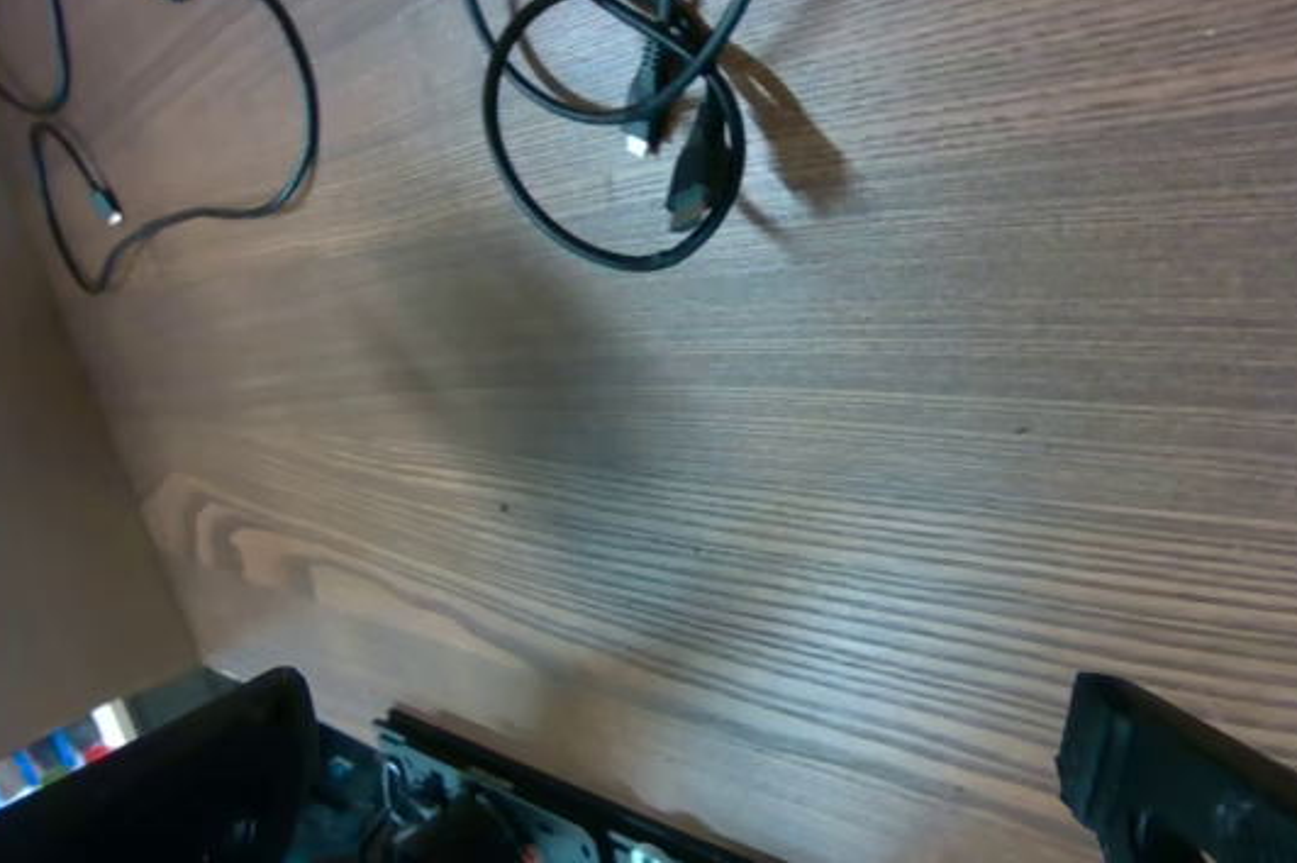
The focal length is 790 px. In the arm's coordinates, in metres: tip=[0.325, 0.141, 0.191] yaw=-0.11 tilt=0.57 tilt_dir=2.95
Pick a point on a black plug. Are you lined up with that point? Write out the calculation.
Black plug: at (700, 171)
Spot straight below the gripper: (1047, 333)
Error right in the picture ≈ -0.108 m
Error up in the picture ≈ 0.046 m
Picture right, in the arm's axes = (cos(yaw), sin(yaw)) = (cos(-0.11), sin(-0.11)) = (0.994, -0.110)
Picture up, in the arm's axes = (-sin(yaw), cos(yaw)) = (0.110, 0.994)
Move = error right · picture right + error up · picture up = -0.108 · (0.994, -0.110) + 0.046 · (0.110, 0.994) = (-0.102, 0.058) m
New position = tip + move = (0.325, 0.141) + (-0.102, 0.058) = (0.223, 0.199) m
Length of the move = √((-0.102)² + 0.058²) = 0.117 m
Lined up (within 0.02 m)? 0.117 ≥ 0.02, so no
